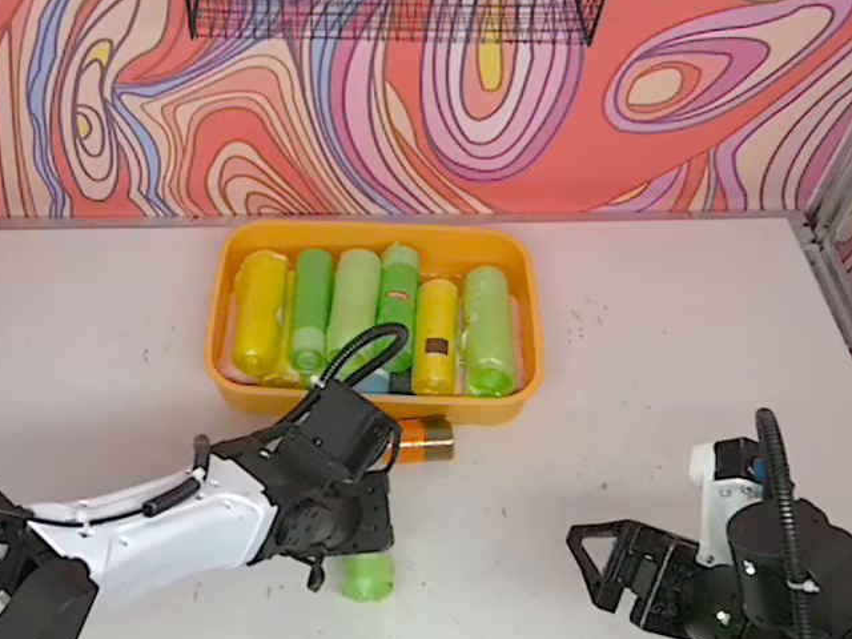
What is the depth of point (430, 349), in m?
0.993
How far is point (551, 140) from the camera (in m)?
1.182
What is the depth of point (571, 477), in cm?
99.7
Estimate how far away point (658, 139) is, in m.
1.177
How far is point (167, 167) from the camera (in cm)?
120.2
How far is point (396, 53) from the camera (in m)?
1.093
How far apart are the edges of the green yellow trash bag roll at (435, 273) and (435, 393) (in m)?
0.145
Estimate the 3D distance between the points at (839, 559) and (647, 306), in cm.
62.4
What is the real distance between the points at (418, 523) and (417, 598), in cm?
7.3
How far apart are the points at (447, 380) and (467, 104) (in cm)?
35.3
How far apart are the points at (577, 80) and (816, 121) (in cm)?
30.3
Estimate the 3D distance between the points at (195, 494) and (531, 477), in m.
0.502
